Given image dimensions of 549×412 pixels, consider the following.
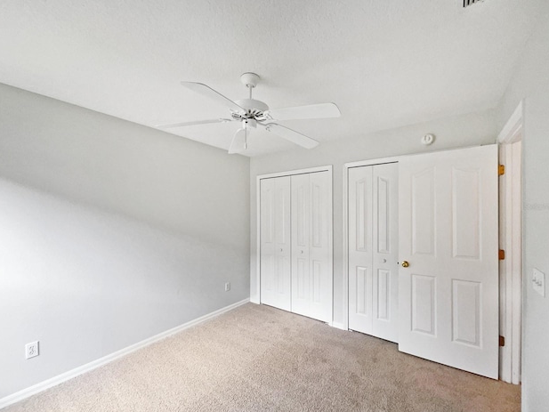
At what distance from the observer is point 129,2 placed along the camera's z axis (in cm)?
112

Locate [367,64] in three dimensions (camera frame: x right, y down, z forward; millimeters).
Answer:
(595, -900, 1569)

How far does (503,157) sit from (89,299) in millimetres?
3807

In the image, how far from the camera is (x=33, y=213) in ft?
6.30

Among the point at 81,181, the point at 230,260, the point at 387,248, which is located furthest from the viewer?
the point at 230,260

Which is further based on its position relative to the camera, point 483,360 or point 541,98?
point 483,360

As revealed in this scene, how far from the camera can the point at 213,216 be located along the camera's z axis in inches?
134

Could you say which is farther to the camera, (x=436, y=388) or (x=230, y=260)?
(x=230, y=260)

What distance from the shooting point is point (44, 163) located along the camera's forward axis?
199 centimetres

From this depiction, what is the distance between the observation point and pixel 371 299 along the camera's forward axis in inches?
111

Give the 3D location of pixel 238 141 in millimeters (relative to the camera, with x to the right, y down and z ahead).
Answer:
(-312, -547, 2099)

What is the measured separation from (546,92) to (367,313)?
2451mm

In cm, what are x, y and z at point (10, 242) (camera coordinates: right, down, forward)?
(-197, 27, 182)

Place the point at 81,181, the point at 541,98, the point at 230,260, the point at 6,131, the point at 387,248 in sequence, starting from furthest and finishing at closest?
1. the point at 230,260
2. the point at 387,248
3. the point at 81,181
4. the point at 6,131
5. the point at 541,98

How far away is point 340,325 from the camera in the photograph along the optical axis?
9.90 feet

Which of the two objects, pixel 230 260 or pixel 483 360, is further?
pixel 230 260

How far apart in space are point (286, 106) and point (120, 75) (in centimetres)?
125

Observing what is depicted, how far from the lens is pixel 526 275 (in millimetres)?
1360

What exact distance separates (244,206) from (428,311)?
2684 millimetres

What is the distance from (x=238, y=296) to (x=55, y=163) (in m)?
2.75

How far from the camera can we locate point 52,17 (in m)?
1.21

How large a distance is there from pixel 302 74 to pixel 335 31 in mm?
397

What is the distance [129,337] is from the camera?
249 cm
